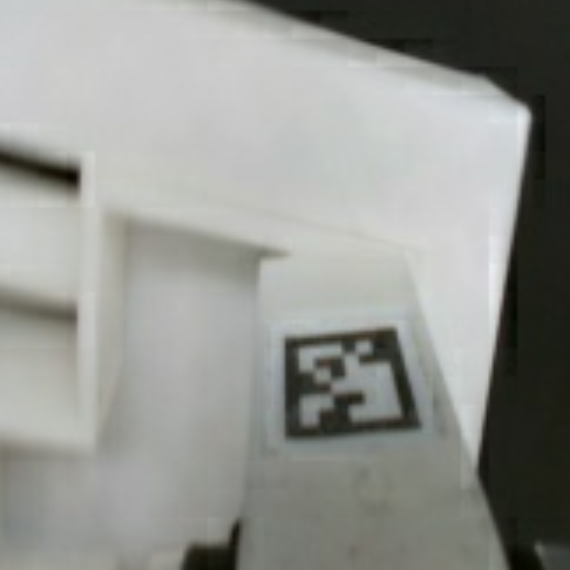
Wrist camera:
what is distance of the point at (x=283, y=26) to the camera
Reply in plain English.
About 12.4 centimeters.
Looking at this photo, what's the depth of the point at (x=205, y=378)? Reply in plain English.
The depth is 15.6 centimeters.
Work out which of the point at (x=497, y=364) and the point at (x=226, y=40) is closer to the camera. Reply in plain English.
Should be the point at (x=226, y=40).
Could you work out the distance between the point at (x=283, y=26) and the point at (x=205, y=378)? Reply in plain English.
~6.1 centimeters
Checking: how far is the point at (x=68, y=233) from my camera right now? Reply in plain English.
Close to 12.9 centimeters.
